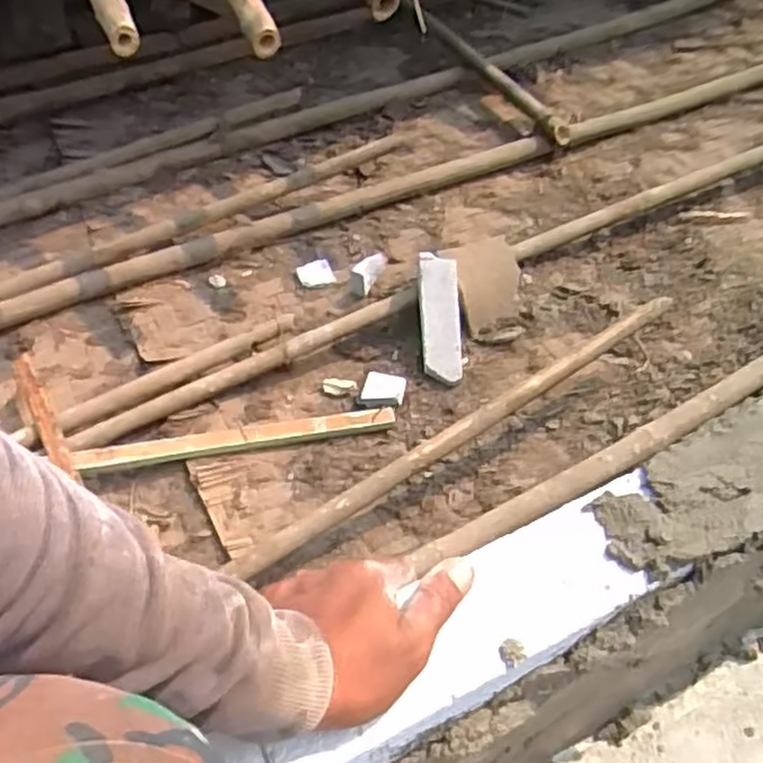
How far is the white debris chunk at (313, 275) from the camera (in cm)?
164.5
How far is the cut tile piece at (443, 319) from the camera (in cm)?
147.8
